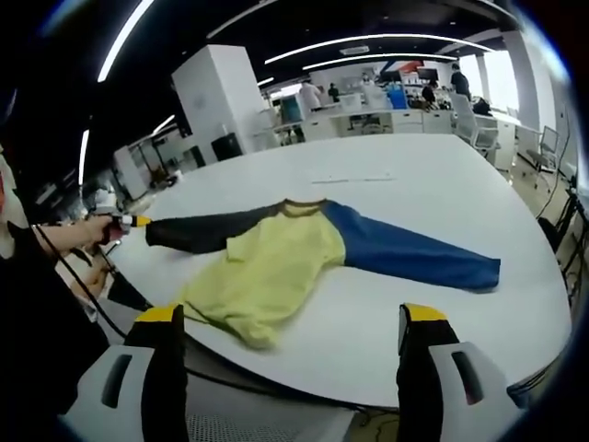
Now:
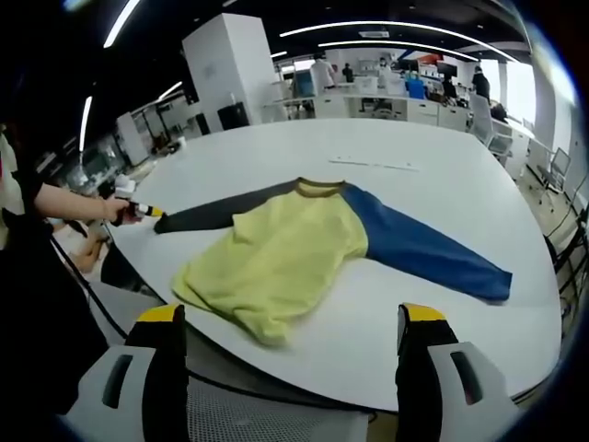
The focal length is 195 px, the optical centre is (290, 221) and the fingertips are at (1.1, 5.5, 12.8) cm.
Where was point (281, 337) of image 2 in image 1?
[266, 338]
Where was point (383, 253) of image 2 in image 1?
[360, 260]
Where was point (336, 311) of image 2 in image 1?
[318, 315]
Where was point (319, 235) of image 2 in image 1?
[301, 249]
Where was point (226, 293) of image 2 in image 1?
[219, 305]
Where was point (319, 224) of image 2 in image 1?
[301, 239]
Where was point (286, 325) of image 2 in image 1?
[271, 328]
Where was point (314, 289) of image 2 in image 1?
[295, 296]
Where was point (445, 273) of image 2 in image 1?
[425, 270]
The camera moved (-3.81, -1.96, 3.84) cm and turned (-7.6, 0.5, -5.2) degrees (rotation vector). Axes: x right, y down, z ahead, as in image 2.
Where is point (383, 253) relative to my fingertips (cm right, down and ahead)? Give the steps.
Match in image 1: (360, 260)
Lens distortion: too large to triangulate
Depth by eye ≈ 29.8 cm
Right of the camera ≈ 15.5 cm
Down from the camera ≈ 5.4 cm
From the fingertips = (right, down, depth) - fingertips = (15.5, 5.4, 29.8) - (1.1, 5.5, 12.8) = (14.4, -0.1, 17.0) cm
Between the fingers? no
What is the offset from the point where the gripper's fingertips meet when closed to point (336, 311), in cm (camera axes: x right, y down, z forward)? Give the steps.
Match in image 1: (318, 315)
Lens distortion: too large to triangulate
Depth by eye ≈ 25.3 cm
Right of the camera ≈ 6.5 cm
Down from the camera ≈ 12.9 cm
From the fingertips = (right, down, depth) - fingertips = (6.5, 12.9, 25.3) - (1.1, 5.5, 12.8) = (5.4, 7.4, 12.5) cm
Between the fingers? no
